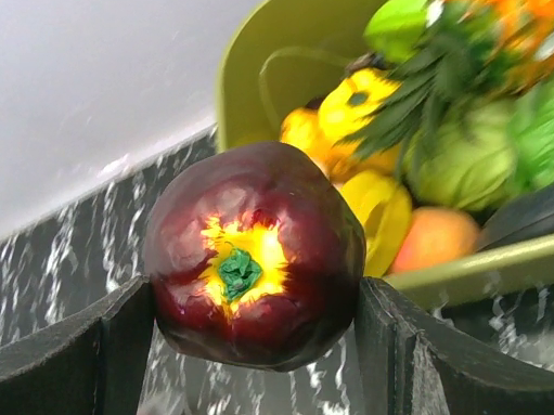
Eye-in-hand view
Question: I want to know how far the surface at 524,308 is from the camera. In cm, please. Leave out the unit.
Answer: 36.5

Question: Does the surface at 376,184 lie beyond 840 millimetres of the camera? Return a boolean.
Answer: False

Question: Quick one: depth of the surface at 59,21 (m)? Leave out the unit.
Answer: 0.519

